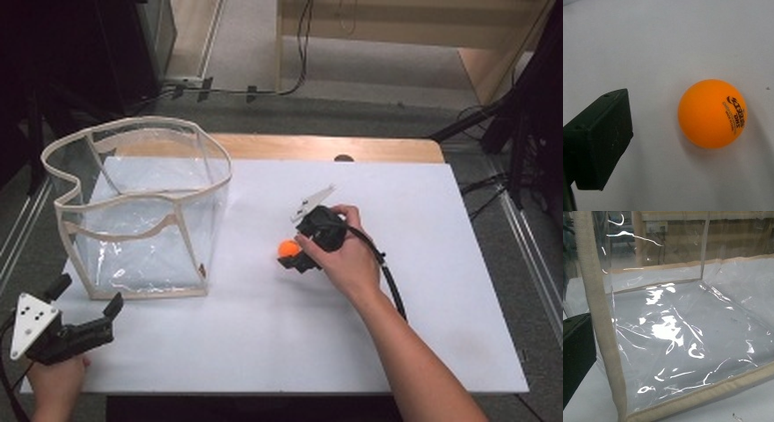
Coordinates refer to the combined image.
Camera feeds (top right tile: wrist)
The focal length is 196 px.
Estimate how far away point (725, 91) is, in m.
0.101
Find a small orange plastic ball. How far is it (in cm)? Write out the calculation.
Pixel: (711, 113)
Edge pixels: (678, 114), (746, 114)
Apparent size = 746 - 678 = 68 px
Actual size ≈ 3.7 cm
Distance from the camera = focal length × actual size / apparent size = 196 × 3.7 / 68 = 10.7 cm
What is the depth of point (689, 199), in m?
0.121
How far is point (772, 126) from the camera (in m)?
0.132
